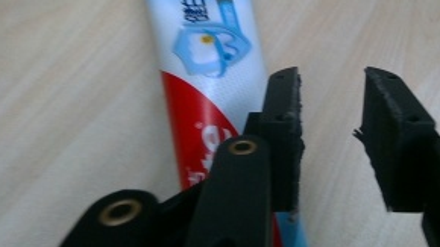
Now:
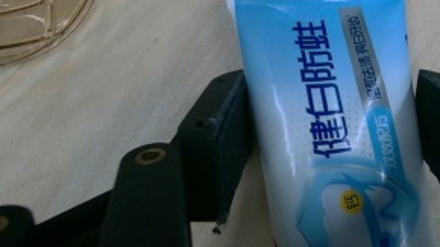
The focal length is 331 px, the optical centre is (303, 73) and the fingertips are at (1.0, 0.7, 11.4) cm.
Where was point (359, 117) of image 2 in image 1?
[215, 7]
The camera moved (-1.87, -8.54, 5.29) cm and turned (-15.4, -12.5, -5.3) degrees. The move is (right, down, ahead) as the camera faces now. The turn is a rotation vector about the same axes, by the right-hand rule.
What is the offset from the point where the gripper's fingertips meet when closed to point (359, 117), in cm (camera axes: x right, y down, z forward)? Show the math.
Same point in image 1: (215, 7)
Lens distortion: small
With the camera's turn undone = (215, 7) rotated by (15.4, 12.5, 5.3) degrees = (296, -95)
Parallax in y = -95 - 117 = -212 px
Pixels from centre = -95 - 73 = -168 px
Depth = (focal length · move down - pixels from centre · move ahead) / parallax = (331 · (-8.54) - (-168) · 5.29) / (-212) = (-2826.74 - (-888.72)) / (-212) = -1938.02 / (-212) = 9.1 cm
Right of the camera = (x - centre x) · depth / focal length = (359 - 303) · 9.1 / 331 = 1.5 cm
Down from the camera = (y - centre y) · depth / focal length = (117 - 73) · 9.1 / 331 = 1.2 cm
From the fingertips = (right, down, depth) - fingertips = (1.5, 1.2, 9.1) - (1.0, 0.7, 11.4) = (0.5, 0.5, -2.3) cm
Is that point where the fingertips would close? yes
